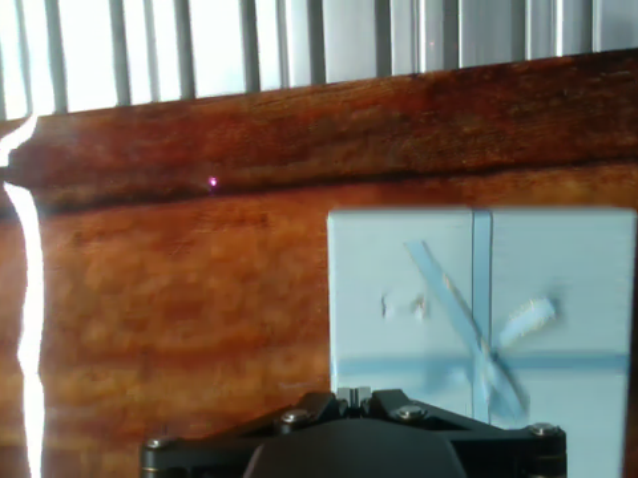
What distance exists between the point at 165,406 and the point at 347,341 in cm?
17.7

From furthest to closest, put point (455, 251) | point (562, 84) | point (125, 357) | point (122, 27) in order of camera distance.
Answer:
1. point (125, 357)
2. point (122, 27)
3. point (562, 84)
4. point (455, 251)

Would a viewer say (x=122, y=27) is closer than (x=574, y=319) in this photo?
No

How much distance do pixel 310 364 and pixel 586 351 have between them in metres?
0.172

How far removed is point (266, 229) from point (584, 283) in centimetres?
19.0

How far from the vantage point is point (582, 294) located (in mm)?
279

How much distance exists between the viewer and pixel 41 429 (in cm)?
41.5

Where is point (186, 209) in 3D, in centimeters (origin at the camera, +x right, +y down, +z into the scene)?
(-8.2, -1.9, 38.3)

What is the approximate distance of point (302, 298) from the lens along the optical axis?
38.2 centimetres

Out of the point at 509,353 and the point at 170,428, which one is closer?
the point at 509,353

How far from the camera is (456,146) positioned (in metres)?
0.359

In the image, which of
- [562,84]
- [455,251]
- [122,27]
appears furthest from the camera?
[122,27]

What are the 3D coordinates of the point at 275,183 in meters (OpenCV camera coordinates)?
(-0.027, -0.034, 0.374)

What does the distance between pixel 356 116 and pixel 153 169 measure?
0.428ft

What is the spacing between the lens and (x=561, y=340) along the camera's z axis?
0.280 meters

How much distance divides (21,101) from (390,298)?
267 millimetres

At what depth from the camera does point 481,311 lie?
0.921 ft

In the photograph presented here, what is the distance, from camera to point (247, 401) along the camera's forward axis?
0.395 metres

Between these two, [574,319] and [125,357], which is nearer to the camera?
[574,319]

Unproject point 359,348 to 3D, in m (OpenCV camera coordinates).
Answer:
(0.019, 0.051, 0.281)

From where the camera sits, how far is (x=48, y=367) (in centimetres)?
40.8

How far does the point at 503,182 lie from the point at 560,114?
5.2 centimetres

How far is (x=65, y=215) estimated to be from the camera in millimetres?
393
